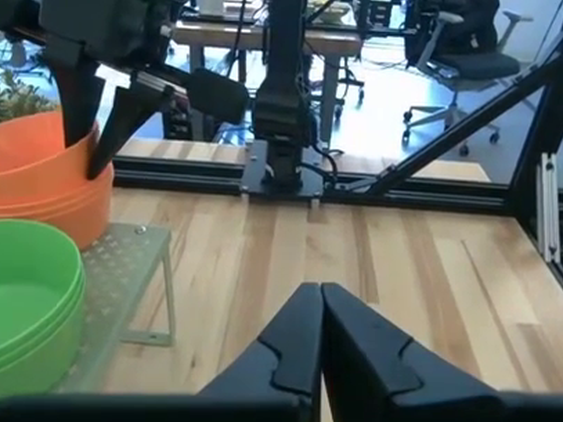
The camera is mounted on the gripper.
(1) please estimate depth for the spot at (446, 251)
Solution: 59.6 centimeters.
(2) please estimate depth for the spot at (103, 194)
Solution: 34.2 centimeters.
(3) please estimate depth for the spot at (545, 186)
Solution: 61.0 centimeters.
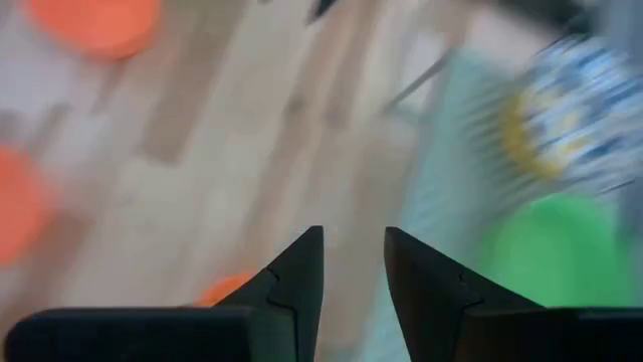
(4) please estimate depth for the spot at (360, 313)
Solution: 36.8 centimeters.
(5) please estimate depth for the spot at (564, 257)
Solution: 27.4 centimeters.
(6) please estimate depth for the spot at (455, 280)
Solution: 6.8 centimeters.
